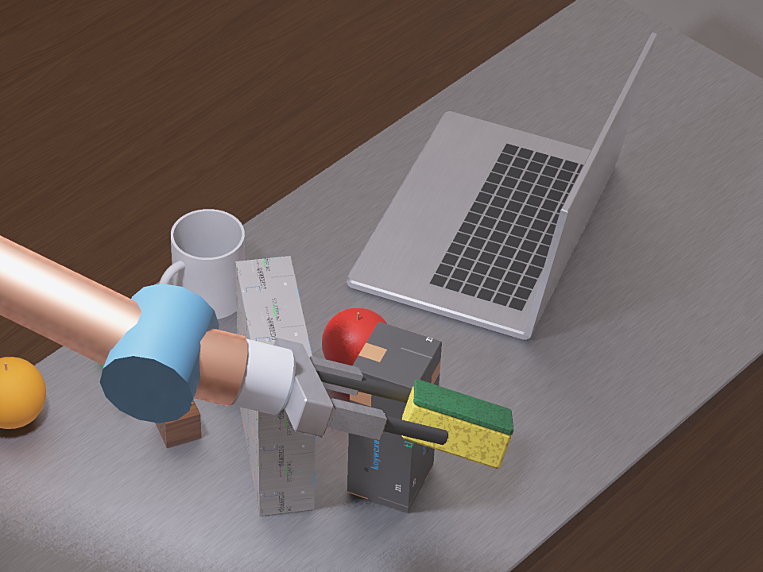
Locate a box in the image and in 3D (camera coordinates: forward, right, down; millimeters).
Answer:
(392, 457), at (2286, 11, 174)

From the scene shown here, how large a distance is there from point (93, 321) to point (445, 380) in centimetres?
61.2

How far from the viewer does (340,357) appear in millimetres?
2428

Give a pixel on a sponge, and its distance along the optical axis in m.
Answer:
[462, 423], 2.033 m

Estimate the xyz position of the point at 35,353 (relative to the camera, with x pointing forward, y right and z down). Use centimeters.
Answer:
(354.5, -54.5, 10.7)

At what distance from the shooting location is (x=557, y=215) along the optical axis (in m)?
2.648

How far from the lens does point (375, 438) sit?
6.508 ft

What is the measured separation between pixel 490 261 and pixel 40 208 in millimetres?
1387

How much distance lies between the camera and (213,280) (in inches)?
97.85

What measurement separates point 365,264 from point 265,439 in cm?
39.1

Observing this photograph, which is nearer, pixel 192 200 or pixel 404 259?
pixel 404 259

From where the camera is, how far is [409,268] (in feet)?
8.462

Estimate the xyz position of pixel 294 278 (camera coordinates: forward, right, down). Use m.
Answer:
(2.276, -0.088, -0.008)

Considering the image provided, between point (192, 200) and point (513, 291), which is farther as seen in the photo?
point (192, 200)

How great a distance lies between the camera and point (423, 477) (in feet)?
7.727

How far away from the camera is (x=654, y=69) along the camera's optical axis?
2.867 meters

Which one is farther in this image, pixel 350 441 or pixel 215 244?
pixel 215 244

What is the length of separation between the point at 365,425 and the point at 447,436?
82 millimetres

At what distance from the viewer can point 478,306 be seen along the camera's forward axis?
8.329ft
